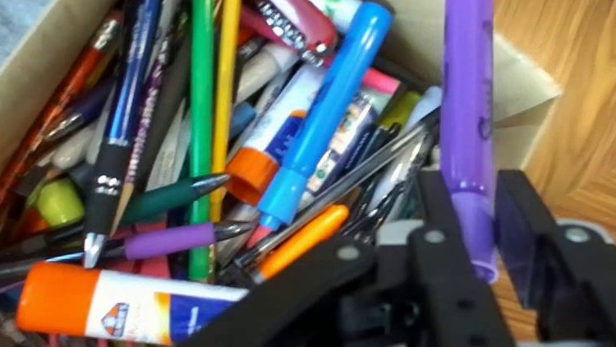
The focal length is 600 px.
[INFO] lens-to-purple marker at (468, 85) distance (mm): 181
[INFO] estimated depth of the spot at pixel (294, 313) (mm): 103
